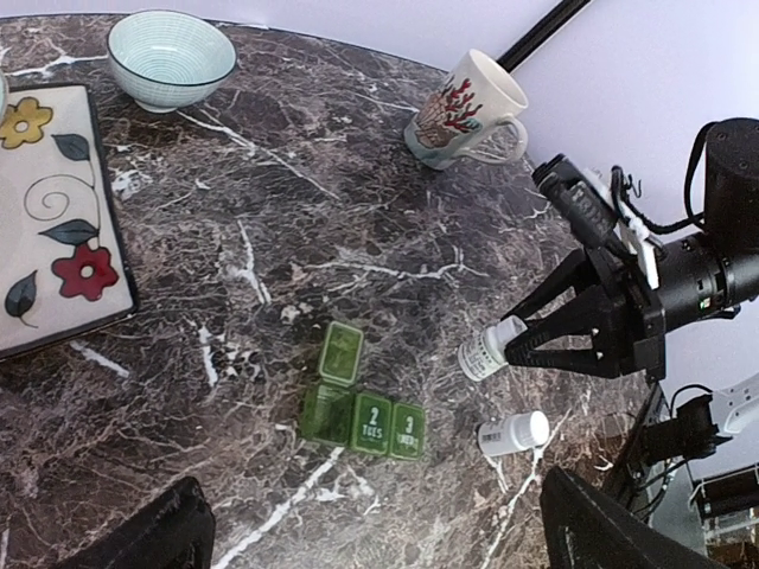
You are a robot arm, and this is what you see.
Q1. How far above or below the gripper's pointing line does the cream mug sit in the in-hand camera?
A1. Up: 9.5 cm.

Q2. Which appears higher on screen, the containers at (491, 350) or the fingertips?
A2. The containers at (491, 350).

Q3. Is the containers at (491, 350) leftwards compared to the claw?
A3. No.

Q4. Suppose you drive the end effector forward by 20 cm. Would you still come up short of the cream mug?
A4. Yes.

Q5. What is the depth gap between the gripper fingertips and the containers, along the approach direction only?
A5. 16.7 cm.

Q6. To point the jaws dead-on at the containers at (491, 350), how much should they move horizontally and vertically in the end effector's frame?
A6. Right: 8.0 cm; down: 6.3 cm.

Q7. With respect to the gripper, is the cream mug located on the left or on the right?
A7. Right.

